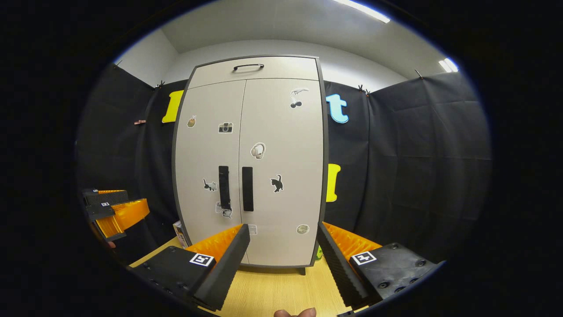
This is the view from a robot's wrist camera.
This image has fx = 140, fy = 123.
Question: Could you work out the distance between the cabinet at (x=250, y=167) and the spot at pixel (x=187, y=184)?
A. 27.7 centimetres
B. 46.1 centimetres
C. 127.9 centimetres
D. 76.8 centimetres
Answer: A

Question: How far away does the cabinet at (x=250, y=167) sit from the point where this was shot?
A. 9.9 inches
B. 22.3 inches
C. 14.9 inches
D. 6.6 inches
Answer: C

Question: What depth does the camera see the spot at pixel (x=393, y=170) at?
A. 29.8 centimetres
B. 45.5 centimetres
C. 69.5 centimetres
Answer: C

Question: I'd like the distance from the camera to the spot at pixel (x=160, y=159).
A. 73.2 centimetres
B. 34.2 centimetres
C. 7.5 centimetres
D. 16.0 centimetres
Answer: A

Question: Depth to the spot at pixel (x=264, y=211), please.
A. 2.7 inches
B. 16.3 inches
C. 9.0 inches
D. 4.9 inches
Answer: B

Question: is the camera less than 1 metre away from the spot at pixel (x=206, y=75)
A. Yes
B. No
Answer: A

